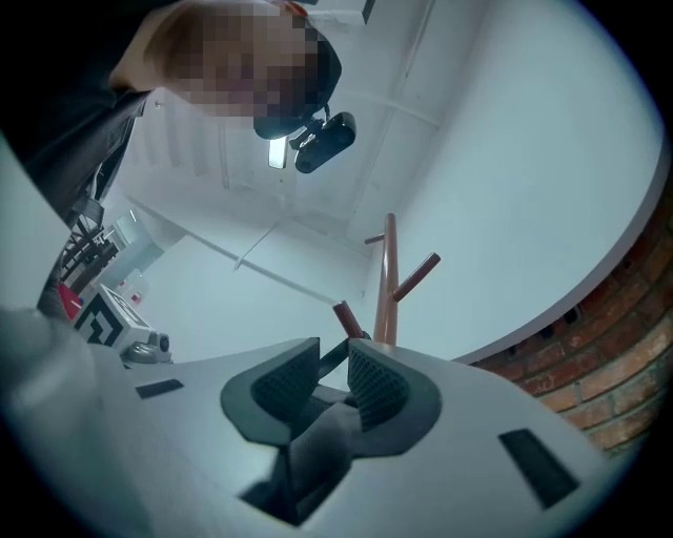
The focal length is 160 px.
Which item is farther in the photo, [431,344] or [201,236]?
[201,236]

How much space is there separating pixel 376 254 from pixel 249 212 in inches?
76.88

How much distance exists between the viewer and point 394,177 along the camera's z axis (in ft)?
4.970

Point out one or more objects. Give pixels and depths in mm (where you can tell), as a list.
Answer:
- rack (390, 283): 246 mm
- strap (314, 442)

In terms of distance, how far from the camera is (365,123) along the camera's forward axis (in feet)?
4.259

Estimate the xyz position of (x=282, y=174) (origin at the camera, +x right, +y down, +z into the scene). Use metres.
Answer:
(-0.775, -1.333, 2.146)

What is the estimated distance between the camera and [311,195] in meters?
2.071

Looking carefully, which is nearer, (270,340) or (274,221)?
(270,340)

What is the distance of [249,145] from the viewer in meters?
1.944

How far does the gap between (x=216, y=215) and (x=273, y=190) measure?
95.2 centimetres

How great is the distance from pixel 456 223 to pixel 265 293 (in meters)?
1.604

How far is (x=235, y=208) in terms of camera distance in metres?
2.182

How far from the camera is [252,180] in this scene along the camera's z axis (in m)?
2.367

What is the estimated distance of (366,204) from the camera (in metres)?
1.834

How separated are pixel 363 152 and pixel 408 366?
1.941 m

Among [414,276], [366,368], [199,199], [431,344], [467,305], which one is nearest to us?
[366,368]

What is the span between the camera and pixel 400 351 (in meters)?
0.083

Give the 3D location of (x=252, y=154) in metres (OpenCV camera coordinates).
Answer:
(-1.270, -1.706, 2.050)
